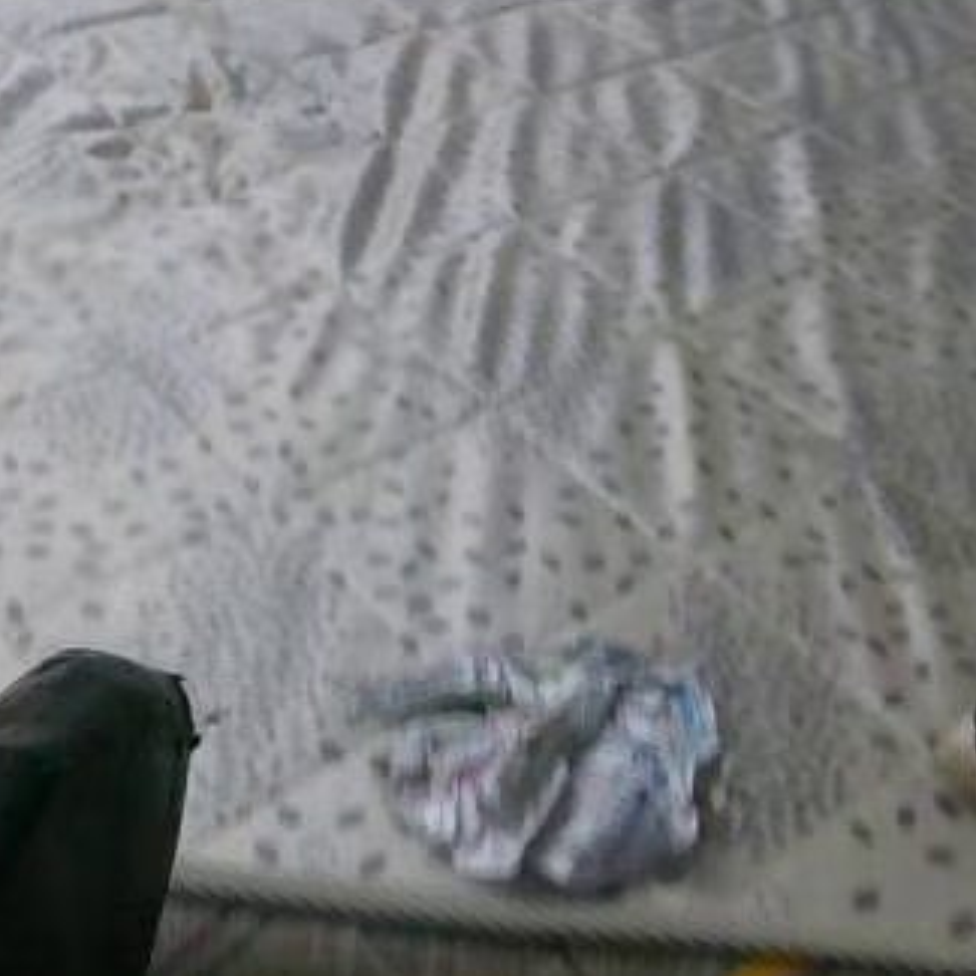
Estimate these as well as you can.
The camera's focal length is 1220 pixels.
the crumpled wrapper_width (centimeters)	10
depth of the mattress (centimeters)	51
viewer distance to the crumpled wrapper (centimeters)	33
